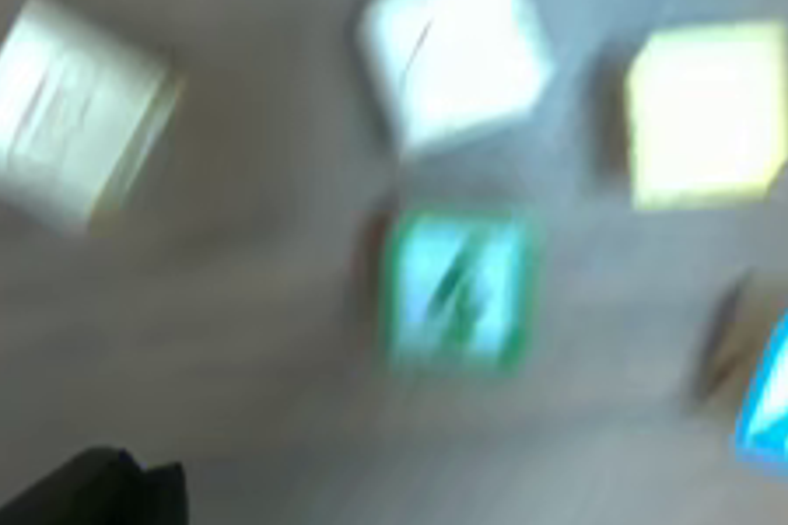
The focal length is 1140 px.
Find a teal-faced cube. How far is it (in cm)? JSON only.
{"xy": [460, 253], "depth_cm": 23.3}
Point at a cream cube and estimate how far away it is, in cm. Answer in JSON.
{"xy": [71, 106], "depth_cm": 22.4}
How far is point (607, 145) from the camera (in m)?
0.27
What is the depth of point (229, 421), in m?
0.26
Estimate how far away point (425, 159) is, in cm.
26.3
